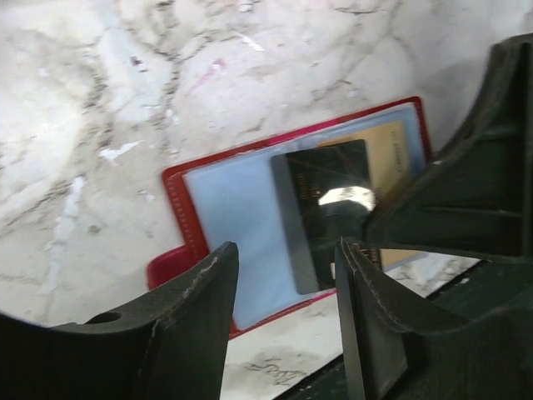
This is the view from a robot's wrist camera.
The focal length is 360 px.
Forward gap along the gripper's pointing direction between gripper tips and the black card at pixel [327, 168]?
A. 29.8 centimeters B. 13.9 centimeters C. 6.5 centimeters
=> C
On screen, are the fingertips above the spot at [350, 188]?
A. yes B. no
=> B
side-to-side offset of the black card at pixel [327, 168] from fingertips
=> Right 2.0 centimeters
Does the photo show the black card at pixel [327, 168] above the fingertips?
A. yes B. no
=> A
